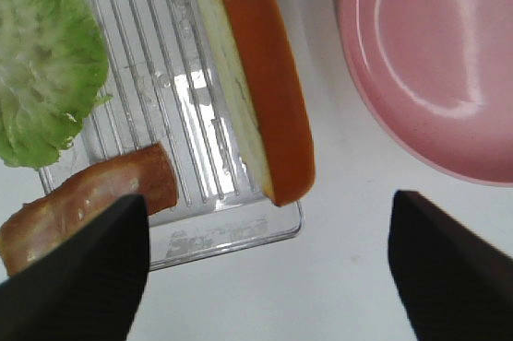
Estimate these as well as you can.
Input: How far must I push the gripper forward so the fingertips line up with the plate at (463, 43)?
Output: about 18.0cm
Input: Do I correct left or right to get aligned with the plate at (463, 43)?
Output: right
